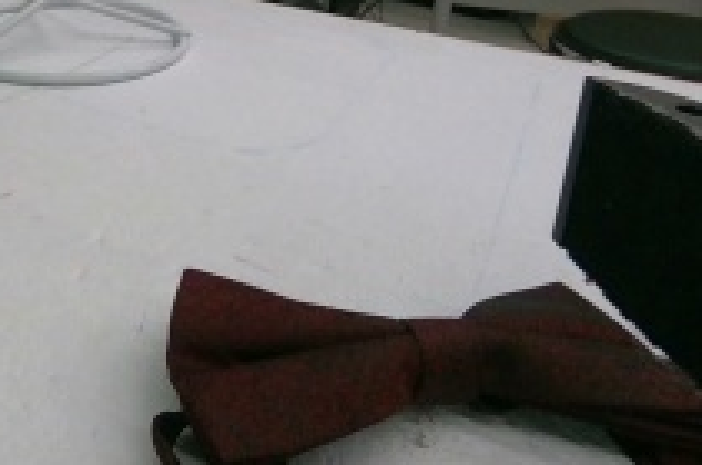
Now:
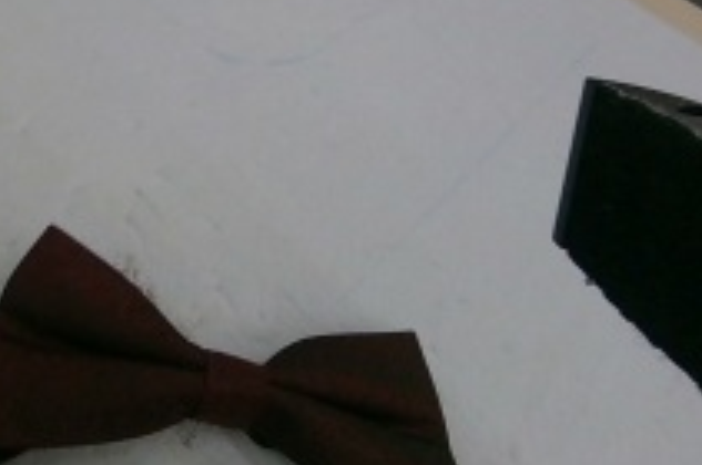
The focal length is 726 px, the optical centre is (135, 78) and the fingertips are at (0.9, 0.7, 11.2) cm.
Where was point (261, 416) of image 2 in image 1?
[485, 362]
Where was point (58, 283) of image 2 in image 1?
[220, 306]
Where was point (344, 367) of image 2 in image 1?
[529, 308]
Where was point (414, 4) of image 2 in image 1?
[383, 90]
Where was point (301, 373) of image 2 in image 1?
[498, 317]
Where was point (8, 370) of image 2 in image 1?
[218, 384]
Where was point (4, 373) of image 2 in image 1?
[217, 388]
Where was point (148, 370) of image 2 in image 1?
[356, 345]
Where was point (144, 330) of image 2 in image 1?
[329, 319]
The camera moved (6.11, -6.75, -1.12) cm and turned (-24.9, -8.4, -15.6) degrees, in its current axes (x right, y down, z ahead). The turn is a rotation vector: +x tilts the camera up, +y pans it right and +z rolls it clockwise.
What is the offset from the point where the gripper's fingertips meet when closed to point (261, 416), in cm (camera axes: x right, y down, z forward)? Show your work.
In image 1: (485, 362)
Lens distortion: small
Without the rotation = (485, 362) rotated by (24.9, 8.4, 15.6) degrees = (536, 139)
Disparity in y = 139 - 416 = -277 px
Pixels from centre = 139 - 78 = 61 px
Depth = (focal length * move down - pixels from centre * move ahead) / disparity = (726 * (-6.75) - 61 * (-1.12)) / (-277) = (-4900.5 - (-68.32)) / (-277) = -4832.18 / (-277) = 17.4 cm
Right of the camera = (x - centre x) * depth / focal length = (261 - 135) * 17.4 / 726 = 3.0 cm
Down from the camera = (y - centre y) * depth / focal length = (416 - 78) * 17.4 / 726 = 8.1 cm
From the fingertips = (right, down, depth) - fingertips = (3.0, 8.1, 17.4) - (0.9, 0.7, 11.2) = (2.1, 7.4, 6.2) cm
Between the fingers? no
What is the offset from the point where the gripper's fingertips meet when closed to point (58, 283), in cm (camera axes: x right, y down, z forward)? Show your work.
In image 1: (220, 306)
Lens distortion: small
Without the rotation = (220, 306) rotated by (24.9, 8.4, 15.6) degrees = (303, 16)
Disparity in y = 16 - 283 = -267 px
Pixels from centre = 16 - 78 = -62 px
Depth = (focal length * move down - pixels from centre * move ahead) / disparity = (726 * (-6.75) - (-62) * (-1.12)) / (-267) = (-4900.5 - 69.44) / (-267) = -4969.94 / (-267) = 18.6 cm
Right of the camera = (x - centre x) * depth / focal length = (58 - 135) * 18.6 / 726 = -2.0 cm
Down from the camera = (y - centre y) * depth / focal length = (283 - 78) * 18.6 / 726 = 5.3 cm
From the fingertips = (right, down, depth) - fingertips = (-2.0, 5.3, 18.6) - (0.9, 0.7, 11.2) = (-2.9, 4.6, 7.4) cm
Between the fingers? no
